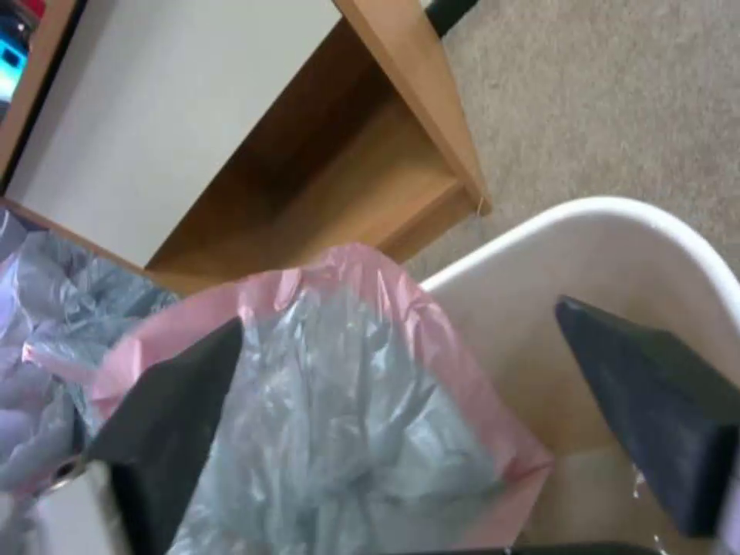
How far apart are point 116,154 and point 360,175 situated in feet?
1.080

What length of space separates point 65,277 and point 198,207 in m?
0.609

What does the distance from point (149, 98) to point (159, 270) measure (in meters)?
0.219

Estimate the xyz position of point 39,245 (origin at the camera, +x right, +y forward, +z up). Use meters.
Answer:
(-0.876, 0.978, 0.061)

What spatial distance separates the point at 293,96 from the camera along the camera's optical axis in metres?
0.729

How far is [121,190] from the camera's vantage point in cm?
42.4

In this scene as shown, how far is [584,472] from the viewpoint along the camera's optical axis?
1.142ft

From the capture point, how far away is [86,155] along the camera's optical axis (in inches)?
15.25

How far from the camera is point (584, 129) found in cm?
46.3

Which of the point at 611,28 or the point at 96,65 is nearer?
the point at 96,65

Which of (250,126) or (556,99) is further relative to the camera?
(556,99)

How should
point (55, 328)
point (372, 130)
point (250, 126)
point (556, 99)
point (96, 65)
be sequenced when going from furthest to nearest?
point (55, 328) → point (372, 130) → point (556, 99) → point (250, 126) → point (96, 65)

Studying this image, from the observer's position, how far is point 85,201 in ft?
1.388

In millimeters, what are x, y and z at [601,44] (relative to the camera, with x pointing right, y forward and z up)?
(299, 481, 226)

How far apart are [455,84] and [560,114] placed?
193 millimetres

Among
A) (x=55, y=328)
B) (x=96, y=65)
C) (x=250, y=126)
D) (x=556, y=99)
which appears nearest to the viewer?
(x=96, y=65)

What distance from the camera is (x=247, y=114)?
397 millimetres

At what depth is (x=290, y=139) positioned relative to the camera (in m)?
0.782

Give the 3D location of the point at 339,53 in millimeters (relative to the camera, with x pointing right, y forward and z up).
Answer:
(-57, 679, 305)

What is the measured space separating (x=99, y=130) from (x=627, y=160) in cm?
56.4

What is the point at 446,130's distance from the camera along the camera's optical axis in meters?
0.473

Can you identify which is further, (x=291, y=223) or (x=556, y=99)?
(x=291, y=223)

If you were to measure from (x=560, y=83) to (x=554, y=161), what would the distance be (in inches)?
3.66
